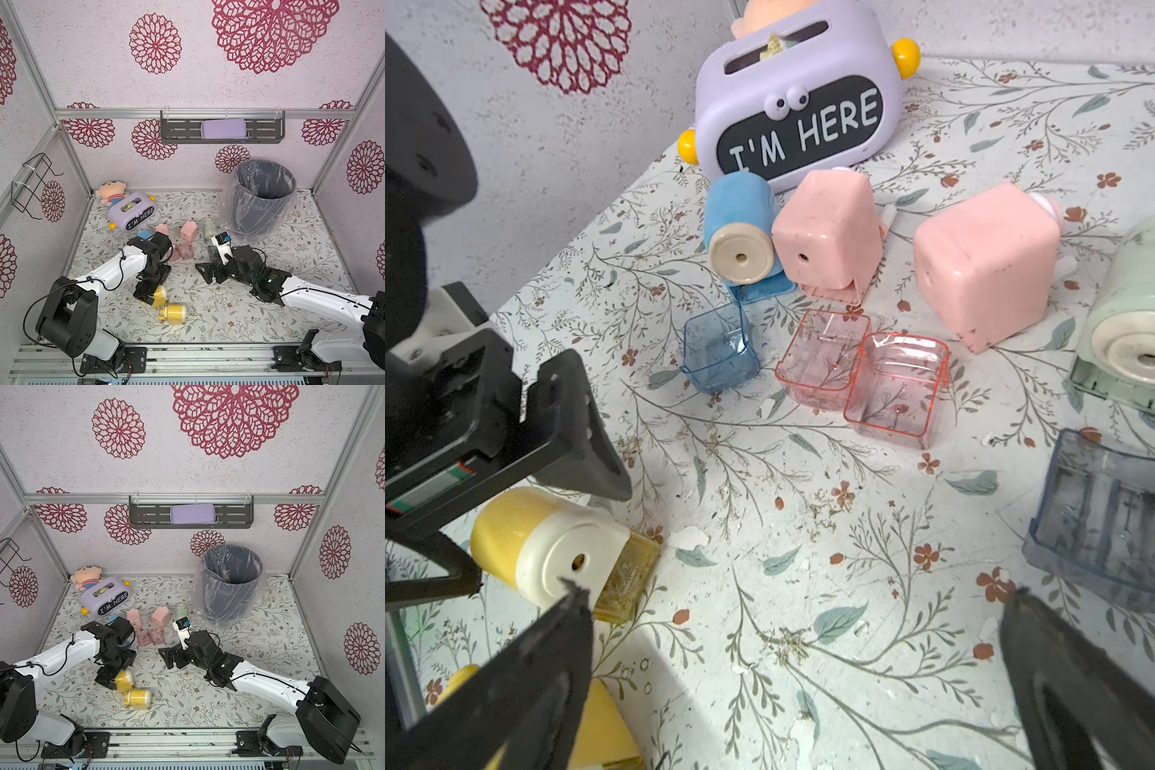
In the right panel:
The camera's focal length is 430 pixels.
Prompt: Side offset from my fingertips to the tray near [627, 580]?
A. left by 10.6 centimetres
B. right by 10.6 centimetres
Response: A

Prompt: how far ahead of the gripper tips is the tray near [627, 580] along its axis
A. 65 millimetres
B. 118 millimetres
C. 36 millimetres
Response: B

